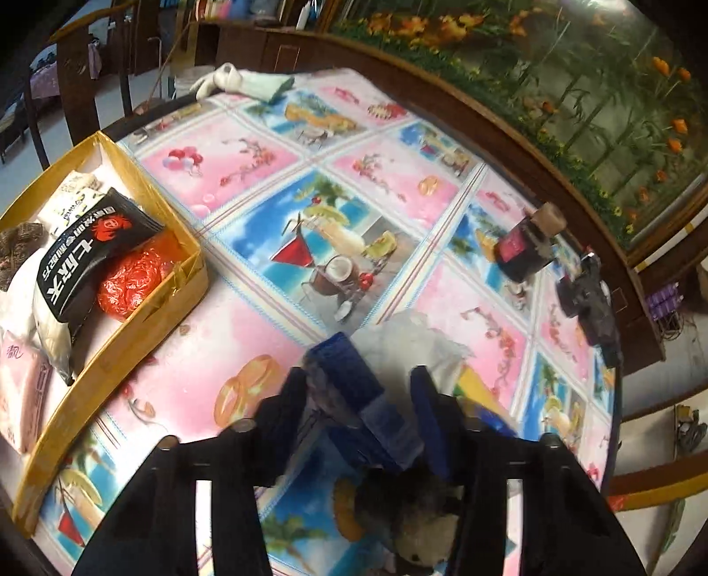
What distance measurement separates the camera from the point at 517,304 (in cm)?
27.7

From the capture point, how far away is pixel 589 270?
0.367 meters

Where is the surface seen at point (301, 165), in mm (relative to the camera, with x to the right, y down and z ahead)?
(-60, -143, 253)

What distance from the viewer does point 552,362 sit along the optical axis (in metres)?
0.262

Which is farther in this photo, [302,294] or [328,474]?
[302,294]

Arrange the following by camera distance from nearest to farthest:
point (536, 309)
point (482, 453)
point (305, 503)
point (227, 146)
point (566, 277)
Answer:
point (482, 453) < point (305, 503) < point (227, 146) < point (536, 309) < point (566, 277)

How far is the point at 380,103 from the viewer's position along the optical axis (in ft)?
1.296

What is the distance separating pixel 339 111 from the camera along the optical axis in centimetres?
33.4

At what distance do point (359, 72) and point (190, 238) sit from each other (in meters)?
1.241

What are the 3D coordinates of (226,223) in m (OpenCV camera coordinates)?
(-0.108, -0.066, 0.197)

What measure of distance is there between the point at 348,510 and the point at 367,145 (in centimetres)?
37.9

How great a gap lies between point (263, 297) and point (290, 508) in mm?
142

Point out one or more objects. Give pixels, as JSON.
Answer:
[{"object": "blue tissue pack", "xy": [349, 376]}]

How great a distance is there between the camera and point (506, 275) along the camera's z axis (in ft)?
0.943

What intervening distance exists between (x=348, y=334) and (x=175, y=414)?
132 millimetres

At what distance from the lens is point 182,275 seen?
13.0cm

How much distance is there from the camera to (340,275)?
21.1 centimetres

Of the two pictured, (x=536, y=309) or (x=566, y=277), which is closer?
(x=536, y=309)
